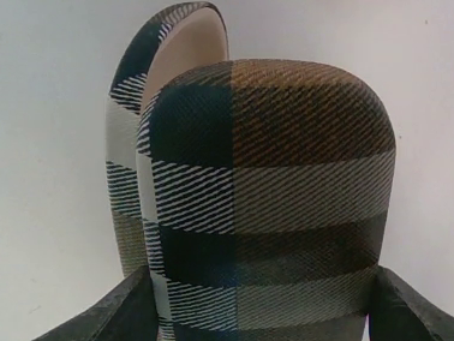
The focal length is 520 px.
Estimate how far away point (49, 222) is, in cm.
20.8
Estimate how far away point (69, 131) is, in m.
0.203
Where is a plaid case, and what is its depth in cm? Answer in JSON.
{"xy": [266, 138], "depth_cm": 10.3}
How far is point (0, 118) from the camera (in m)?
0.186
